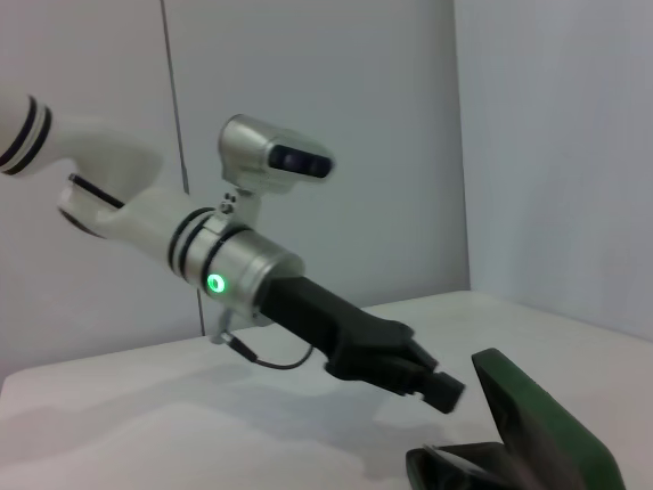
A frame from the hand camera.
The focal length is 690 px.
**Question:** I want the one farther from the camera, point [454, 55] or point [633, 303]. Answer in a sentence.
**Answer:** Given point [454, 55] and point [633, 303], the farther one from the lens is point [454, 55].

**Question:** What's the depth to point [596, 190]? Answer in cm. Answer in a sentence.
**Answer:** The distance between the camera and point [596, 190] comes out to 73.7 centimetres.

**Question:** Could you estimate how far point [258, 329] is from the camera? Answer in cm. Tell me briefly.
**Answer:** Point [258, 329] appears at a camera distance of 87.1 centimetres.

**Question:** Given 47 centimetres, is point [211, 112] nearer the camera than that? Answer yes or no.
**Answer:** No.

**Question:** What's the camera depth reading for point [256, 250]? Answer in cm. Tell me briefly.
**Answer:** Point [256, 250] has a depth from the camera of 48.0 centimetres.

